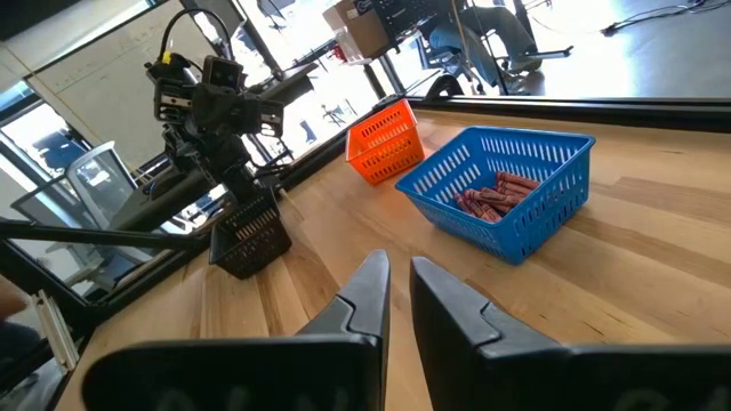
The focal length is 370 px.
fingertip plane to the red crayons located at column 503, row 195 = 23.7 centimetres.
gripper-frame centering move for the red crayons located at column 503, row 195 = 11.2 centimetres right, 5.9 centimetres down.
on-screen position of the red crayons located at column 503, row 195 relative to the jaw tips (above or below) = Above.
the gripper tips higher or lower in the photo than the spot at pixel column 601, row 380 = Higher.
